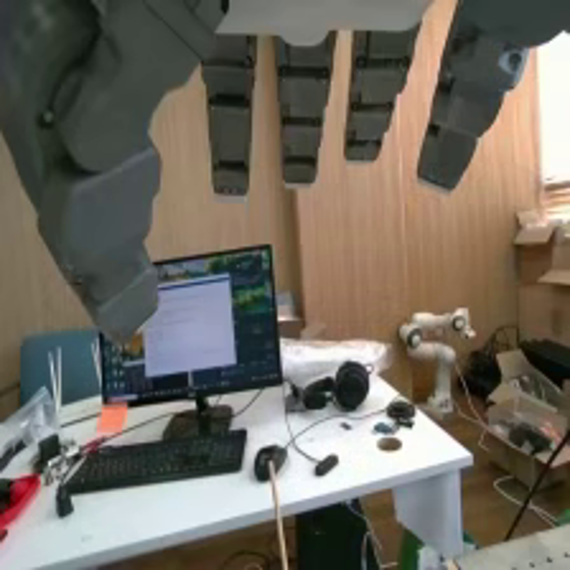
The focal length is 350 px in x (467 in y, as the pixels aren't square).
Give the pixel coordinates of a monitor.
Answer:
(192,334)

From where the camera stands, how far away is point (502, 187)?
309.2 centimetres

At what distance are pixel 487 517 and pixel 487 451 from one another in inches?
22.10

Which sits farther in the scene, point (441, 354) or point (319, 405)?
point (441, 354)

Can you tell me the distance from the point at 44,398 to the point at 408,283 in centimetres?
257.6

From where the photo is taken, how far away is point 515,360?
2437 millimetres

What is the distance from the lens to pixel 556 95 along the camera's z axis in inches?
121.59

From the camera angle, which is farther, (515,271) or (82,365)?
(515,271)

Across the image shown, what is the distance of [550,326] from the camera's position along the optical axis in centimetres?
293.1

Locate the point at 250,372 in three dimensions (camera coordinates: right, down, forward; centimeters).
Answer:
(-11.5, 20.2, 105.1)

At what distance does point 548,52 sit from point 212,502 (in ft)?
12.843

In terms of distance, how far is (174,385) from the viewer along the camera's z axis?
105.0 centimetres

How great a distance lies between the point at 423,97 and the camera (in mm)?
2933

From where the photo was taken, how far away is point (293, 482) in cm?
78.2

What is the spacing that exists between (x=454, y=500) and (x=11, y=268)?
120.78 inches

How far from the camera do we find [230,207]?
109.66 inches

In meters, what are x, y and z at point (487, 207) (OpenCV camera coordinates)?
(1.760, -0.511, 3.071)

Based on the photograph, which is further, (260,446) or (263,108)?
(263,108)
